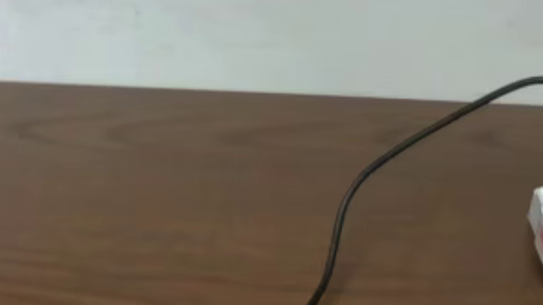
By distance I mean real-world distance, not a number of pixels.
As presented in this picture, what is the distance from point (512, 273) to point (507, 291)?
0.065ft

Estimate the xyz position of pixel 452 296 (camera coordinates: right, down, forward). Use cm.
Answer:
(10.9, 8.7, 34.3)

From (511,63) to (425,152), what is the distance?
160 mm

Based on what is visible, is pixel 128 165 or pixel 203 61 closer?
pixel 128 165

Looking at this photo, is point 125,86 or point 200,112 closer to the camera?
point 200,112

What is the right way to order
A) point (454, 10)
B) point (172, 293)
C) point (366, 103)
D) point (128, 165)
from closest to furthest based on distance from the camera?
point (172, 293) < point (128, 165) < point (454, 10) < point (366, 103)

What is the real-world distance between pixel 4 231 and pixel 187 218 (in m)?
0.123

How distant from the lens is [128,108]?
2.011 ft

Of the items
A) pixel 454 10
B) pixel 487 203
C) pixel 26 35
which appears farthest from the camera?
pixel 26 35

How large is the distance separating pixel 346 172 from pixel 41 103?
33.1 centimetres

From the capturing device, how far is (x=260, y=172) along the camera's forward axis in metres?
0.490

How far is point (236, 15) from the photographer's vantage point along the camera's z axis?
23.86 inches

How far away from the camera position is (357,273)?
371 mm

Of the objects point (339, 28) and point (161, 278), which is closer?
point (161, 278)

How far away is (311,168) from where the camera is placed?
491mm

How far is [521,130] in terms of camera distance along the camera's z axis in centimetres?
53.4

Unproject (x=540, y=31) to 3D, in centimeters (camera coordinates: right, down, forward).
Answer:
(26.5, -12.0, 56.0)

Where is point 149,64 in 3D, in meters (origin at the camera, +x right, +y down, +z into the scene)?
(-0.123, -0.090, 0.646)

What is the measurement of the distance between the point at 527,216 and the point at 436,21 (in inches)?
9.70

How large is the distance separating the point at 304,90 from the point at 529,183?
262mm

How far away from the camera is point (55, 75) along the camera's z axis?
0.670 metres

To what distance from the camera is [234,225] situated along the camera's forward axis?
1.397ft

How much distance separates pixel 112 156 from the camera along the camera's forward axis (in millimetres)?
528
